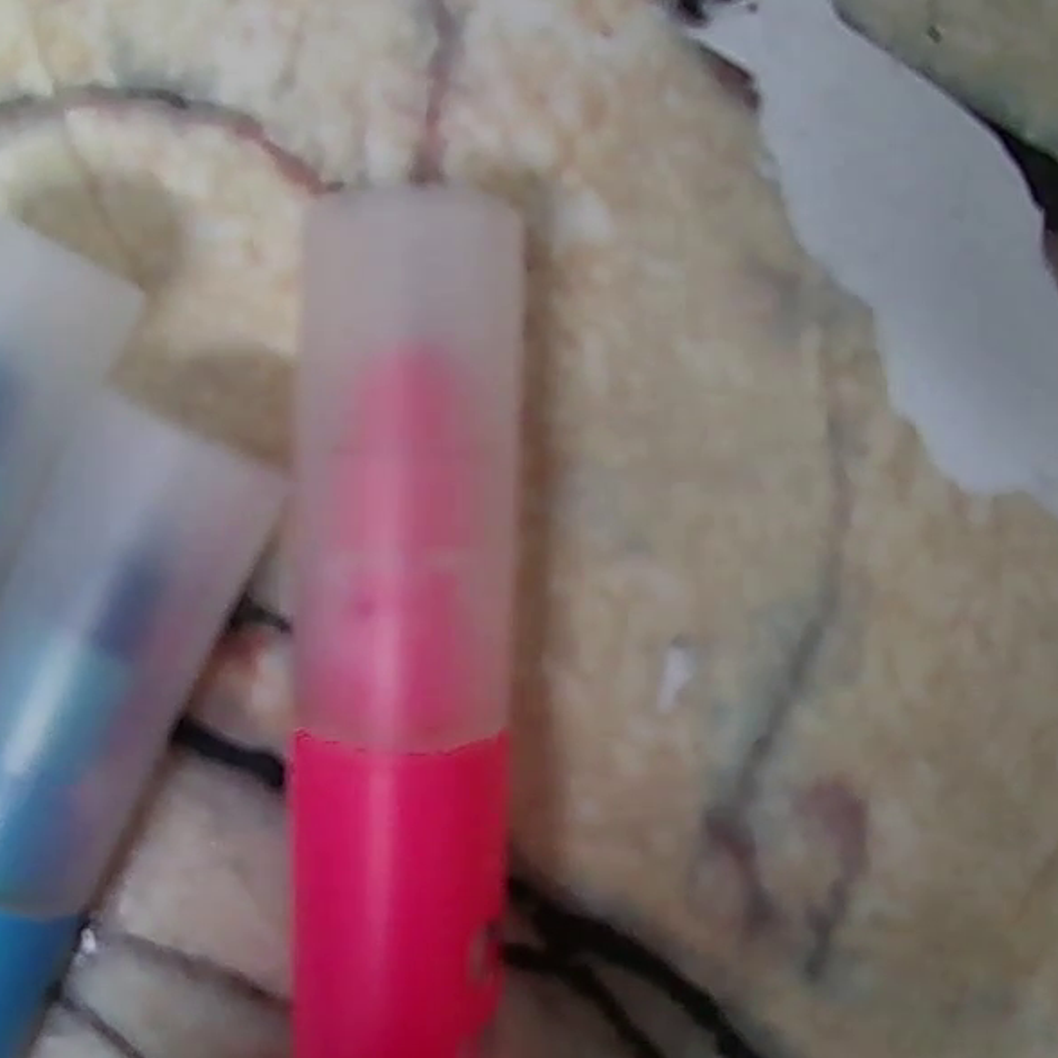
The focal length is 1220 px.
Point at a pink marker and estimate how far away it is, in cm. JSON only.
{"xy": [394, 886], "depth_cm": 7.7}
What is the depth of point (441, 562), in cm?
7.7
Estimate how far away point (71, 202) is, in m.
0.09
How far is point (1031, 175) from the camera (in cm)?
8.7
